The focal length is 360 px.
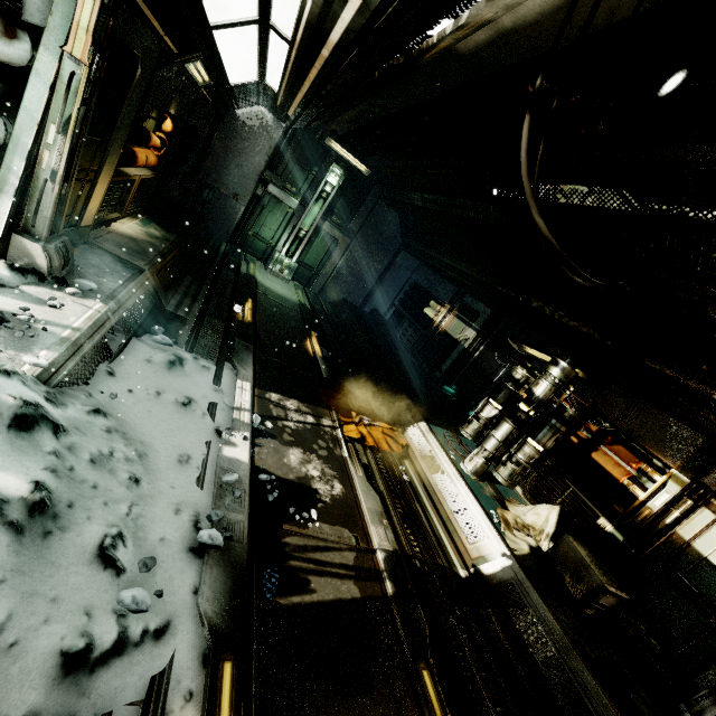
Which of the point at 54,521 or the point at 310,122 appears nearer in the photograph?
the point at 54,521

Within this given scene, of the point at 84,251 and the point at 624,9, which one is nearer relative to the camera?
the point at 624,9

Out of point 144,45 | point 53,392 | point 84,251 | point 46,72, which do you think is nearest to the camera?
point 53,392

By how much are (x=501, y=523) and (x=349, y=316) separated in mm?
8345

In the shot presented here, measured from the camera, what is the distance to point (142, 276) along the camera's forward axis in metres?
5.12

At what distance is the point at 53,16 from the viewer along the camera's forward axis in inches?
110

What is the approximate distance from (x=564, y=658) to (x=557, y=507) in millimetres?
2258

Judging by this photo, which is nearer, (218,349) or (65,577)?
(65,577)

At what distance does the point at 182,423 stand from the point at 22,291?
6.19 feet

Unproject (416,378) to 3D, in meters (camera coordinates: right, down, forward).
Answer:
(1.60, 0.56, 9.76)

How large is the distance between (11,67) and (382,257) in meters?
11.1

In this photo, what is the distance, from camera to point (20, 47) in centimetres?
294

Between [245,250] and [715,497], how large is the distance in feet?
41.5

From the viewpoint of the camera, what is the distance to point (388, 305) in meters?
14.5

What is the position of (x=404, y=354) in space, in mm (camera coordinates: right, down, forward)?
(1507, -127, 11617)

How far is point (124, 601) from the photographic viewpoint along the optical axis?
2.09 meters

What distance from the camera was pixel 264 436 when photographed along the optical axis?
443 centimetres

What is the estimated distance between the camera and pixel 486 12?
289 cm

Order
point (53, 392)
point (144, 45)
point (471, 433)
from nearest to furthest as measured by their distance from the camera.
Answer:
1. point (53, 392)
2. point (144, 45)
3. point (471, 433)

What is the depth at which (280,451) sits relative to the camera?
438cm

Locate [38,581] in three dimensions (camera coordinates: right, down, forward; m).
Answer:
(-1.67, 1.17, 1.88)

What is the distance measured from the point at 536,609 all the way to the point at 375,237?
38.2ft

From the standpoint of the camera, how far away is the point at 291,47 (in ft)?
15.3
